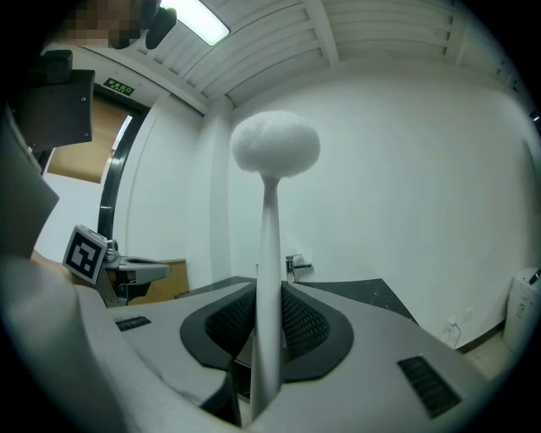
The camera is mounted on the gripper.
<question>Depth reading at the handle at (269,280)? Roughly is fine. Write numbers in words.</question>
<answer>One hundred one millimetres</answer>
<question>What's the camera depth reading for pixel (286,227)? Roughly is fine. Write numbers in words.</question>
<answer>Eight hundred ninety-eight millimetres</answer>
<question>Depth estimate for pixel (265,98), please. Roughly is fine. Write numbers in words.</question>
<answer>One thousand two hundred thirty millimetres</answer>
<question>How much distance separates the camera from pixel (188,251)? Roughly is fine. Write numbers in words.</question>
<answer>One thousand one hundred one millimetres</answer>
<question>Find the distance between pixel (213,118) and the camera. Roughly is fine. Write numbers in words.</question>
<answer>One thousand three hundred thirteen millimetres</answer>
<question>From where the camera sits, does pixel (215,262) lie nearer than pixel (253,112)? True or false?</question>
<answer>True</answer>
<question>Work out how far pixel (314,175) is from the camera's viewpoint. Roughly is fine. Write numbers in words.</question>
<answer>Eight hundred fifty-two millimetres</answer>
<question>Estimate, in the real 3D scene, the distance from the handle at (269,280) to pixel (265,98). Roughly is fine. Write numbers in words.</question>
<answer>One thousand eight hundred forty-eight millimetres</answer>
